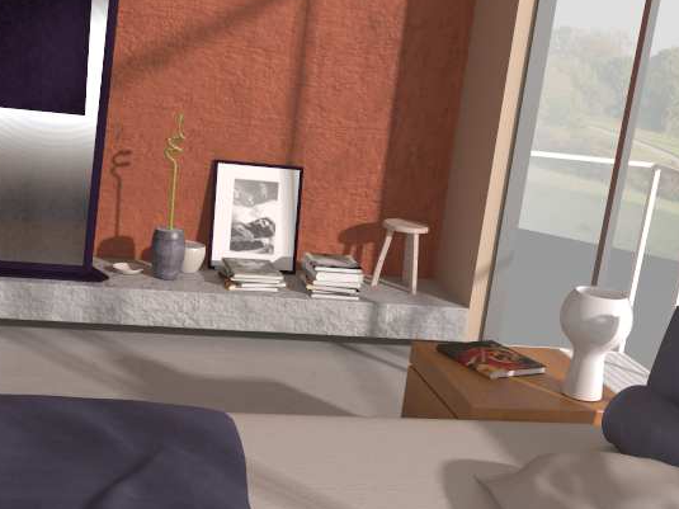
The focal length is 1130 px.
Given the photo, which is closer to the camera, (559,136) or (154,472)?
(154,472)

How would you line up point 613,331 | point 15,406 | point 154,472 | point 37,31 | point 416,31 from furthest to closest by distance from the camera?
point 416,31
point 37,31
point 613,331
point 15,406
point 154,472

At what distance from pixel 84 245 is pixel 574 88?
18.2 metres

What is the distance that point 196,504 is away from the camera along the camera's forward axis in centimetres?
240

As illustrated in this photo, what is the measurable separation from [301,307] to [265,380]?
53cm

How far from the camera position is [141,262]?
575 centimetres

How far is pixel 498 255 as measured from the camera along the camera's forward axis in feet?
18.3

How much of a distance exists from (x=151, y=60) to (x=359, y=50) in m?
1.05

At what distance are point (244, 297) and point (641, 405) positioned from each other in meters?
2.70

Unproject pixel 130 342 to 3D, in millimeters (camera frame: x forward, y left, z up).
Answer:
(5326, 993, -416)

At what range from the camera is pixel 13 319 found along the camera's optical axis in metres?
5.45

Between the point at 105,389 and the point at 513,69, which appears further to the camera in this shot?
the point at 513,69

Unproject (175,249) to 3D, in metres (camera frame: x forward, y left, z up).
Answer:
(5.40, 0.78, 0.02)

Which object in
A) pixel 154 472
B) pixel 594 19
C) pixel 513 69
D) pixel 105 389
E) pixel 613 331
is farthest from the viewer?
pixel 594 19

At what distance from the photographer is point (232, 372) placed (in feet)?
16.7

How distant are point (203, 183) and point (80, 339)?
3.44ft

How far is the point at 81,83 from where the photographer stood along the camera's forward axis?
510 centimetres

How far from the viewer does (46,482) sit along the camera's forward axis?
94.2 inches

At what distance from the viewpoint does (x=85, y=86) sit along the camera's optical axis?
16.8 ft

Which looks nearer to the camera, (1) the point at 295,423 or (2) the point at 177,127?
(1) the point at 295,423

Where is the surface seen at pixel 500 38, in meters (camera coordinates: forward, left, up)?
(5.51, -0.78, 1.04)

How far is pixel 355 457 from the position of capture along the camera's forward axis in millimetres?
2826

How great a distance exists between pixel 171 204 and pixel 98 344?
29.6 inches
